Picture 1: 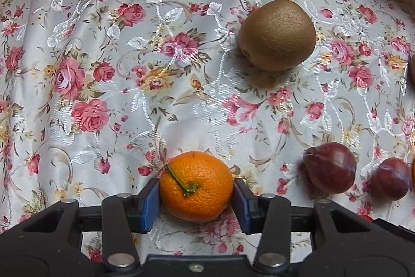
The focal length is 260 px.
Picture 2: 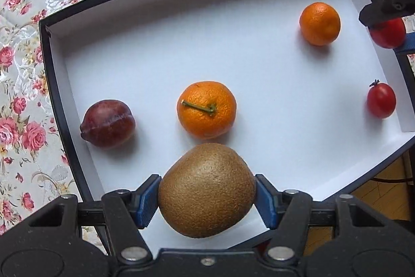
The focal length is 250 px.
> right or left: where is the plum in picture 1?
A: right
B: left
A
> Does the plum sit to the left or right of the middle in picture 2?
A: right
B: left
B
